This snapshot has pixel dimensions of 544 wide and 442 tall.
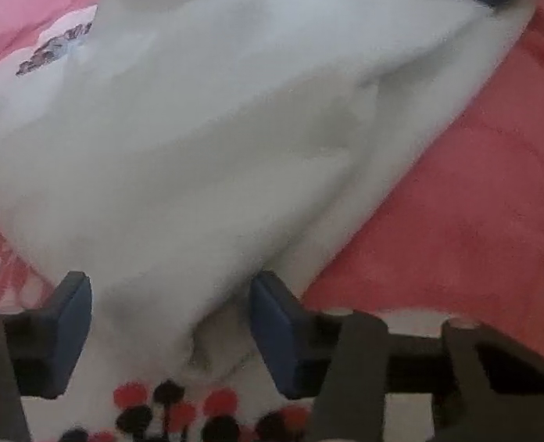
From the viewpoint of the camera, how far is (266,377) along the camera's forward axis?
0.164m

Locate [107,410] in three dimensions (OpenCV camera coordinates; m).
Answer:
(-0.047, 0.058, 0.164)

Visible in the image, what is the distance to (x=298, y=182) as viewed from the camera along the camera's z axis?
18.1cm

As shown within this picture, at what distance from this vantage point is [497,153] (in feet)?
0.678

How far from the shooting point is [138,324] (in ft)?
0.547

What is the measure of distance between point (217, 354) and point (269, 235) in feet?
0.122

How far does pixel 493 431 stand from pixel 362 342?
0.031 m

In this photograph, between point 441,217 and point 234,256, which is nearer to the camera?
point 234,256

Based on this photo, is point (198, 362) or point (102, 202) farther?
point (102, 202)

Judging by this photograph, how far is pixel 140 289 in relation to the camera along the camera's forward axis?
165mm

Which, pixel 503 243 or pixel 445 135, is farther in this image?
pixel 445 135

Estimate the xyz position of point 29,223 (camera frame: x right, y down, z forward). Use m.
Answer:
(-0.095, 0.002, 0.215)

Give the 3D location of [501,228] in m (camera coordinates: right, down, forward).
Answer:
(0.078, 0.004, 0.187)

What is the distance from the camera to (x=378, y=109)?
20.2cm

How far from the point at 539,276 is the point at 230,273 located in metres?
0.102

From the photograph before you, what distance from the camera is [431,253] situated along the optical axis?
7.20 inches

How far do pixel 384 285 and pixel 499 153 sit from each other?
0.072m

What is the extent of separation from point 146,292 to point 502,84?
0.168 metres

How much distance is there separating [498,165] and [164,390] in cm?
13.8

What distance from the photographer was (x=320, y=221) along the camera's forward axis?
18.0cm

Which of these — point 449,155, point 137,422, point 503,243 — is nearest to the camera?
point 137,422

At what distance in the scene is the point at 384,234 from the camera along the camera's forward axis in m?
0.191

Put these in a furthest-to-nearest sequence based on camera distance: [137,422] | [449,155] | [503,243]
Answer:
[449,155]
[503,243]
[137,422]
